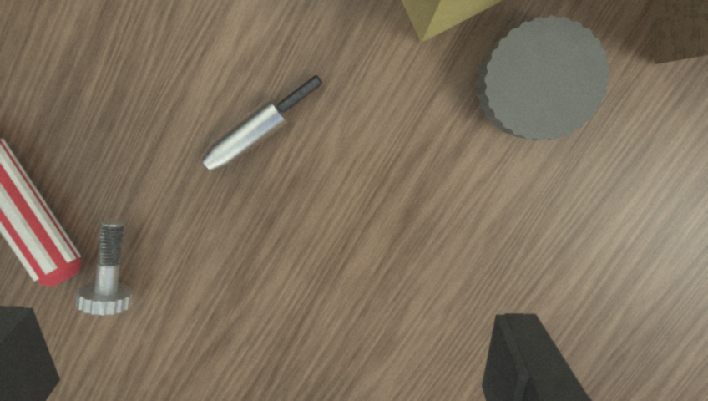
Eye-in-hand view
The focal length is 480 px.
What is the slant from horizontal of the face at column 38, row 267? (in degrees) Roughly 9°
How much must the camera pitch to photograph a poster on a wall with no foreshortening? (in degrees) Roughly 79°
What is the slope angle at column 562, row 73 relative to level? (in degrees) Roughly 0°
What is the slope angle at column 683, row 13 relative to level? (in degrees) Roughly 90°
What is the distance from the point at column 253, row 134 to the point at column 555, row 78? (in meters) Roughly 0.101 m
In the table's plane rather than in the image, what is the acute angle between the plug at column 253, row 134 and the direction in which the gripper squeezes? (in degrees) Roughly 36°
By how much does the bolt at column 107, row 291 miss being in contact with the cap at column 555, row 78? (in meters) Roughly 0.137 m
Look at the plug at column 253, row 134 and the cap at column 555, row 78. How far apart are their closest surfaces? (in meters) Roughly 0.054 m
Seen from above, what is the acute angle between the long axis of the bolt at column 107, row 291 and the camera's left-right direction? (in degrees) Roughly 79°
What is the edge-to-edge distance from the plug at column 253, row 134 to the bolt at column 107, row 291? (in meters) Roughly 0.040 m
